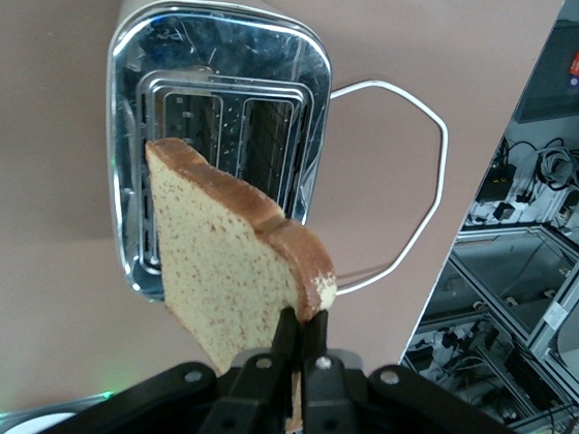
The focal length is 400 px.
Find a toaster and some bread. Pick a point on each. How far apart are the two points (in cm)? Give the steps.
Toaster: pixel (211, 69), depth ≈ 26.0 cm
Bread: pixel (241, 262), depth ≈ 16.8 cm
Gap in the image plane ≈ 11.6 cm
Depth gap = 26.0 − 16.8 = 9.2 cm
Straight-line distance = √(gap in the image plane² + depth gap²) = √(11.6² + 9.2²) = 14.8 cm
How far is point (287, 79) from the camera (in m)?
0.283
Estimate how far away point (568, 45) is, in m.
1.439
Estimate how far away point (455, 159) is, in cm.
64.4
